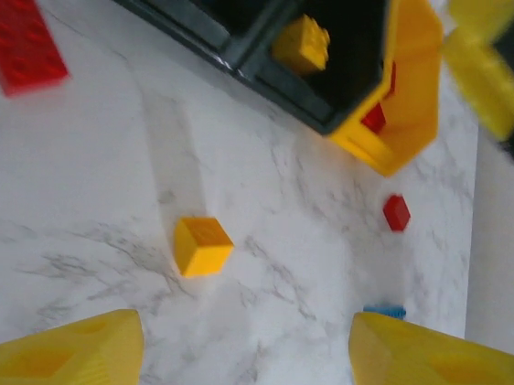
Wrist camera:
* **the long red brick relative to gripper:** left by 11.8 centimeters, up by 6.2 centimeters, forward by 12.9 centimeters
* **the yellow lego cube left-right relation to gripper:** left
